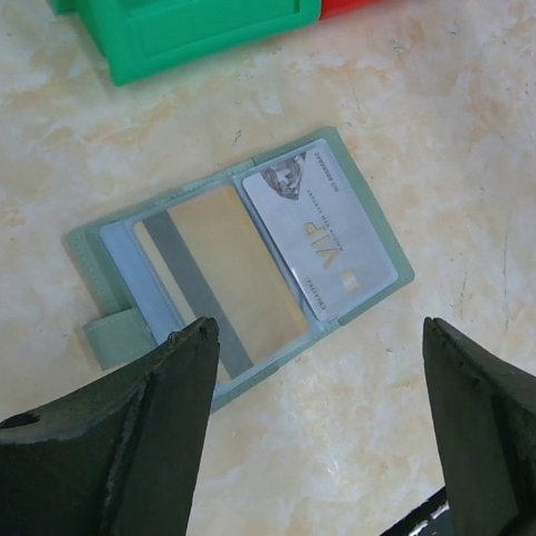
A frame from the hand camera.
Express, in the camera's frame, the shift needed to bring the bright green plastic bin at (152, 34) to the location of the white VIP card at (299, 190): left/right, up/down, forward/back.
Right by 6.3 cm, then down by 6.1 cm, then forward by 5.3 cm.

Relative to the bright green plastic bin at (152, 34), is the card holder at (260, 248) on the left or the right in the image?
Right.

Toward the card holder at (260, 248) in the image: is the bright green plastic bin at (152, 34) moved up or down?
Down.

